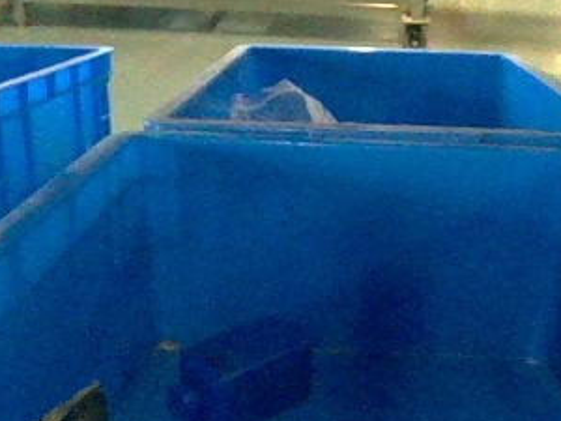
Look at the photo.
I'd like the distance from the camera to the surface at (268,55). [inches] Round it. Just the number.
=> 38
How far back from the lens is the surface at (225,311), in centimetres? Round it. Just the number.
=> 54
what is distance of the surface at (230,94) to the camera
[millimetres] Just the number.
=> 802
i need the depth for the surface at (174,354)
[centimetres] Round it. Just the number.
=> 54
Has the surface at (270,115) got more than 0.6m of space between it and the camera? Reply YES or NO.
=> YES
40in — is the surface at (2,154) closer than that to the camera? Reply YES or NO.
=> YES
